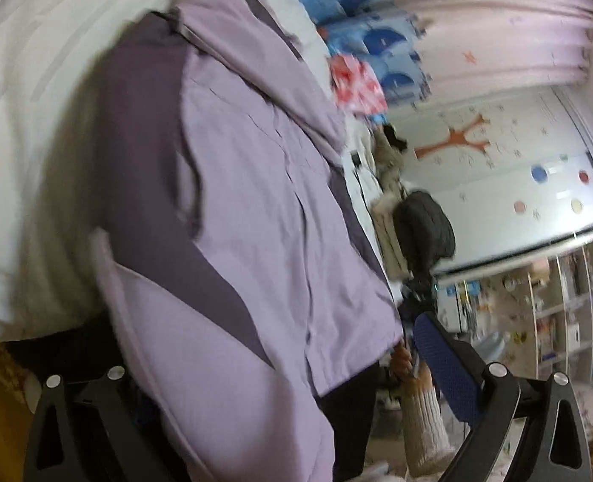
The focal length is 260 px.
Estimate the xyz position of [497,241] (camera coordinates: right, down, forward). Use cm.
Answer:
(131.7, -0.4, 134.9)

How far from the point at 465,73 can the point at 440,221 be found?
119.4 centimetres

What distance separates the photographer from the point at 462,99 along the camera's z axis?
1440 millimetres

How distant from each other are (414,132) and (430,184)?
1.441ft

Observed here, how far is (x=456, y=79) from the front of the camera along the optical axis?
123.9 cm

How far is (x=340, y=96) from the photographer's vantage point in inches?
36.43

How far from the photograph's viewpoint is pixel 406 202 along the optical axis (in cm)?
85.5

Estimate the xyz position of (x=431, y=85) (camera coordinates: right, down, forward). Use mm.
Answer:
(881, -1033, 1329)

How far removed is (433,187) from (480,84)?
2.888ft

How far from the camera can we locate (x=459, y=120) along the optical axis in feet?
4.986

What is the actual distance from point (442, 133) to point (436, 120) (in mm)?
119

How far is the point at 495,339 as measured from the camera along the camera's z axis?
1028mm

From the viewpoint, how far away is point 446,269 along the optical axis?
1.507 m

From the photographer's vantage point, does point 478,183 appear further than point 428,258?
Yes

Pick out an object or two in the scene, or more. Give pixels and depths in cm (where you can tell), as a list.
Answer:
- white bedding [28, 150]
- black bag [425, 227]: 81.5 cm

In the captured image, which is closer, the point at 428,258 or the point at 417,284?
the point at 417,284

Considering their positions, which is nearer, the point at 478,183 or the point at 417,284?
the point at 417,284

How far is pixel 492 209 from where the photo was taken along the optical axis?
4.547ft
